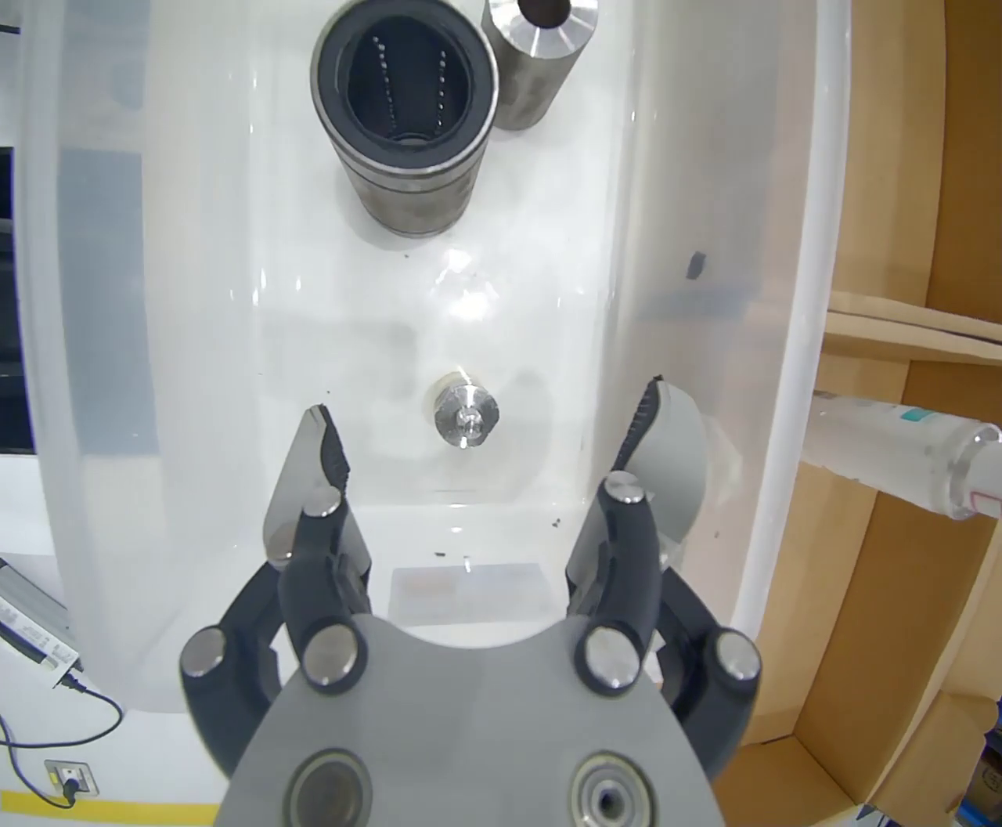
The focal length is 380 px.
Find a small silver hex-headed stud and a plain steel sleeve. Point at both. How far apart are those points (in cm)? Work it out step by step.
Small silver hex-headed stud: at (466, 415), depth ≈ 14.0 cm
Plain steel sleeve: at (535, 63), depth ≈ 12.0 cm
Difference across the image ≈ 12.1 cm
Depth difference = 14.0 - 12.0 = 2.0 cm
Straight-line distance = √(difference across the image² + depth difference²) = √(12.1² + 2.0²) = 12.3 cm
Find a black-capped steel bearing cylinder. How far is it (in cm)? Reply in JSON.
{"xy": [404, 118], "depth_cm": 14.4}
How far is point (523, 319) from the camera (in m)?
0.183
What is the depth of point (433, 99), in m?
0.129
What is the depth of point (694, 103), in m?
0.134
